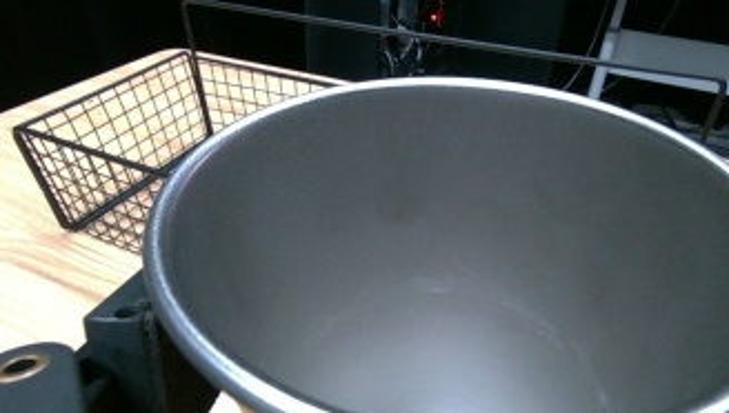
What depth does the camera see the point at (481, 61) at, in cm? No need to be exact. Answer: 184 centimetres
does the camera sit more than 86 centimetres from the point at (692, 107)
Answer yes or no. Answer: yes
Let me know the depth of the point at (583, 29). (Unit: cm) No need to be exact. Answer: 177 centimetres
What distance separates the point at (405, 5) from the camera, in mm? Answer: 1800 millimetres
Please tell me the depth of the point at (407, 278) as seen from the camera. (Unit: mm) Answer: 125 millimetres
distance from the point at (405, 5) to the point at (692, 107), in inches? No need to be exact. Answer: 46 inches
